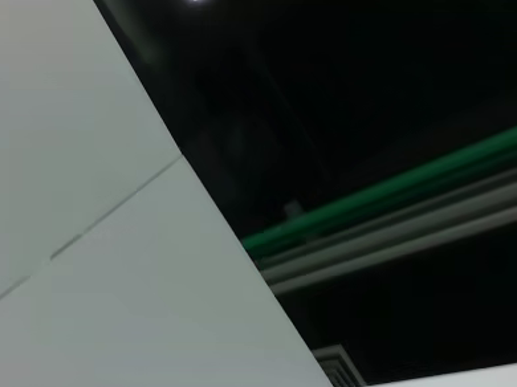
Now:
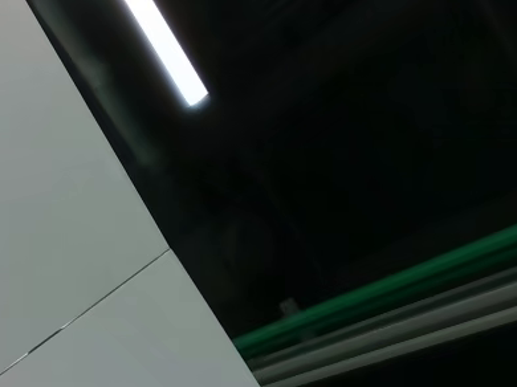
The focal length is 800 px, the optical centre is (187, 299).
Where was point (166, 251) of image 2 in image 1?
[178, 158]
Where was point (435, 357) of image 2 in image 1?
[437, 256]
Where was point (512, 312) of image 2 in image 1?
[514, 211]
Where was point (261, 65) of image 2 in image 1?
out of view
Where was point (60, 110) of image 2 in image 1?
[71, 17]
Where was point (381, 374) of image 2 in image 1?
[383, 274]
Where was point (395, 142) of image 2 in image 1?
[404, 38]
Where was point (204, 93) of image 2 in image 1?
out of view
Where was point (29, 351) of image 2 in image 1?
[50, 257]
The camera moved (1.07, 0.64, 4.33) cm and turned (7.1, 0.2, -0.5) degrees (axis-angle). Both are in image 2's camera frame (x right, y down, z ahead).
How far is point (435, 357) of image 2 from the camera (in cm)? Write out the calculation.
Same point in image 1: (437, 256)
Lens distortion: small
Without the rotation = (437, 256) rotated by (-7.1, -0.2, 0.5) degrees = (434, 357)
Parallax in x = 434 − 435 = -1 px, too small to triangulate
Estimated depth ≈ 224.2 cm
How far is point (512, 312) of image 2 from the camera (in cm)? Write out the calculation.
Same point in image 1: (514, 211)
Lens distortion: small
Without the rotation = (514, 211) rotated by (-7.1, -0.2, 0.5) degrees = (509, 313)
Parallax in x = 509 − 512 = -3 px, too small to triangulate
Estimated depth ≈ 207.1 cm
